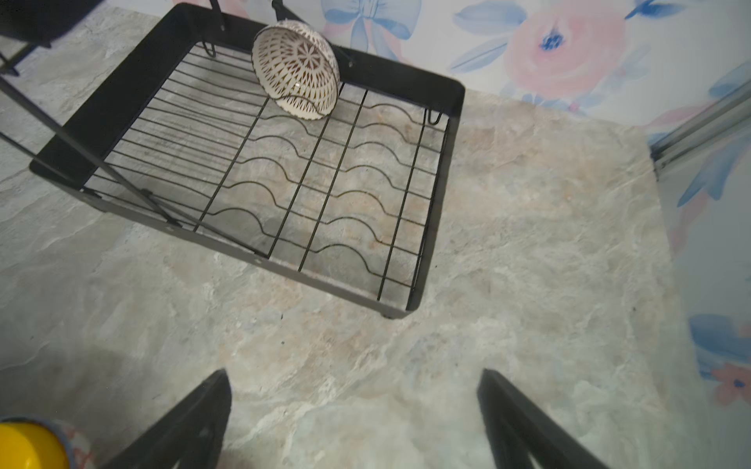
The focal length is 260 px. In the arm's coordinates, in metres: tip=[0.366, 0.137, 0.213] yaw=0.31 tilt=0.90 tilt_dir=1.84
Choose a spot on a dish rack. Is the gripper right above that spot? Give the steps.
Dish rack: pixel (317, 199)
Going straight down, the gripper lands at: (341, 370)
Offset right in the picture ≈ -0.034 m
Offset up in the picture ≈ 0.184 m
Picture right, in the arm's axes = (cos(yaw), sin(yaw)) = (cos(0.31), sin(0.31)) = (0.952, 0.305)
Picture up, in the arm's axes = (-sin(yaw), cos(yaw)) = (-0.305, 0.952)
Move = offset right × picture right + offset up × picture up = -0.034 × (0.952, 0.305) + 0.184 × (-0.305, 0.952) = (-0.088, 0.165) m
Target = tip + move = (0.366, 0.137) + (-0.088, 0.165) = (0.278, 0.302) m
Length of the move = √((-0.088)² + 0.165²) = 0.187 m
Lined up (within 0.02 m)? 0.187 ≥ 0.02, so no
